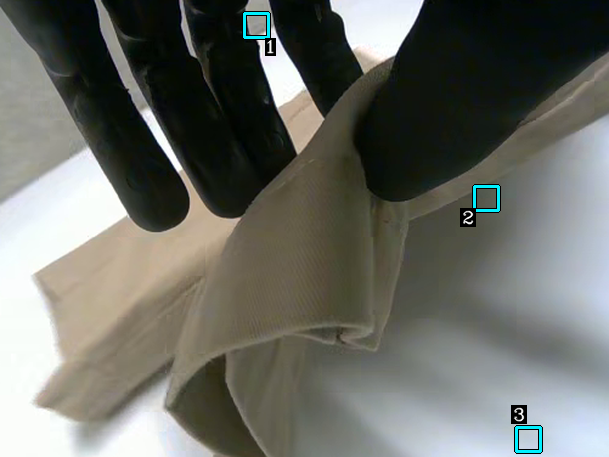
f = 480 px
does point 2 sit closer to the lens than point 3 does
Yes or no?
no
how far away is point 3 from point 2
17.6 centimetres
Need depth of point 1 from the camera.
96.5 centimetres
